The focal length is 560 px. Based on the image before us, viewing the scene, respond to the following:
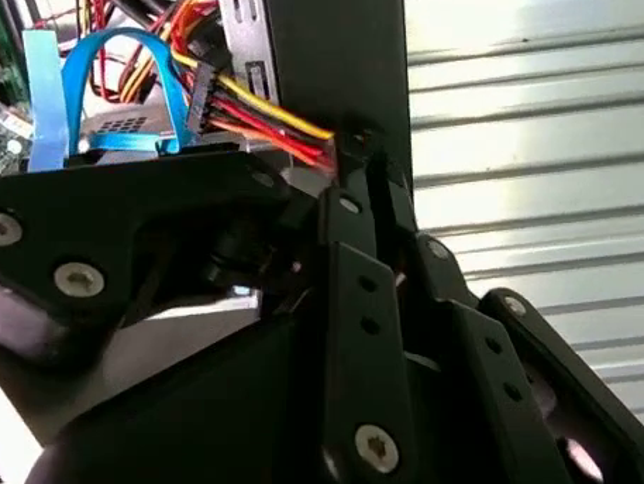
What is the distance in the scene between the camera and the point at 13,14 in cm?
29.0

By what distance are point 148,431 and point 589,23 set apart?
1.107 feet

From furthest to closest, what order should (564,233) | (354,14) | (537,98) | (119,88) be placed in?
(564,233), (537,98), (119,88), (354,14)

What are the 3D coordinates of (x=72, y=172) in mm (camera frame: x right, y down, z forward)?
(-39, -11, 86)

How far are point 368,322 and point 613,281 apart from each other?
383mm

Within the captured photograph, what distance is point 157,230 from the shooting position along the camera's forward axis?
91 mm

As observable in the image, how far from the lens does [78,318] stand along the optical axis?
6.7 centimetres

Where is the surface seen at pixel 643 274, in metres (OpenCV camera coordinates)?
(0.234, 0.024, 0.408)

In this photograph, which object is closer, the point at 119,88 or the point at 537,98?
the point at 119,88

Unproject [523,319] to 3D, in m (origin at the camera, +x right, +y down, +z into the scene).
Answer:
(0.043, 0.017, 0.121)

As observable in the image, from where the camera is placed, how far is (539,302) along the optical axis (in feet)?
1.372

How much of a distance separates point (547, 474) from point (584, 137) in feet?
1.057

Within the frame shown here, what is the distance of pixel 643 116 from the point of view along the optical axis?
34.4 centimetres

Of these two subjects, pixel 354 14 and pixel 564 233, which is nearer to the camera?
pixel 354 14

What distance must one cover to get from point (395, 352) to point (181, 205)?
0.043 meters

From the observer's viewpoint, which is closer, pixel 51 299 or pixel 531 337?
pixel 51 299

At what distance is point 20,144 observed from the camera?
1.047 ft

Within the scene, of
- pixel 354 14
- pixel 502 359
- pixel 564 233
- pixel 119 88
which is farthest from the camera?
pixel 564 233

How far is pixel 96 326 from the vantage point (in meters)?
0.069

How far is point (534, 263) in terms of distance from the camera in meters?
0.400

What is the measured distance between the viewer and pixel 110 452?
5.9cm

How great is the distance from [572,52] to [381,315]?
0.297 meters

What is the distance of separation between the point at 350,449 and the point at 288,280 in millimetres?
55
